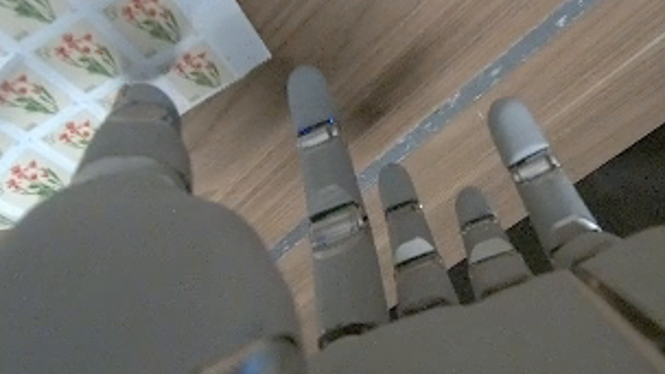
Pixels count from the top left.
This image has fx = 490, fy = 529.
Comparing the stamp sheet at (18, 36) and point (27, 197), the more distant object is point (27, 197).
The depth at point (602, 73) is 0.31 m.
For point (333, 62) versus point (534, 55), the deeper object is point (534, 55).
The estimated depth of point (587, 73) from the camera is 0.30 m.
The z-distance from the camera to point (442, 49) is 0.22 m.
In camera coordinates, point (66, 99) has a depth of 0.16 m.
